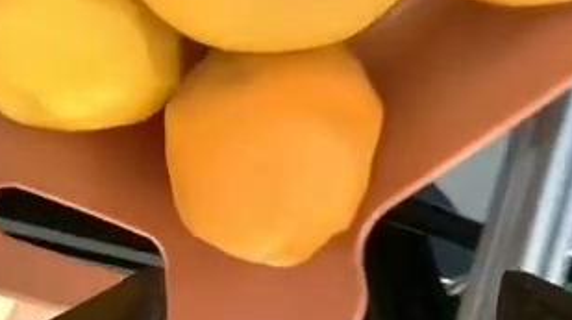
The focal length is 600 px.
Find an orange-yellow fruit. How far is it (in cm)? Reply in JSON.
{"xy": [273, 117], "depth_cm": 12.7}
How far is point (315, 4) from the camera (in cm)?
10.0
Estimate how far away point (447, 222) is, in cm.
21.6
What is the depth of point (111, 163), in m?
0.161
